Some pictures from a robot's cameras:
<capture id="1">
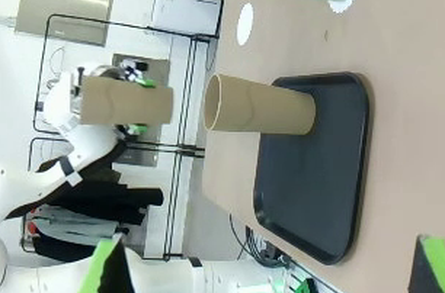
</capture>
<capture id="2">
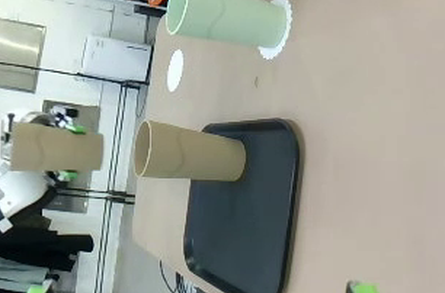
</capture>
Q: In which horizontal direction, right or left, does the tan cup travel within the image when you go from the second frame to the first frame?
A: right
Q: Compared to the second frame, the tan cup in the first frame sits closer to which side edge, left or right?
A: right
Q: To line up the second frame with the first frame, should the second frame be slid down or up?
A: up
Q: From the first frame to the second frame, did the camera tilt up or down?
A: up
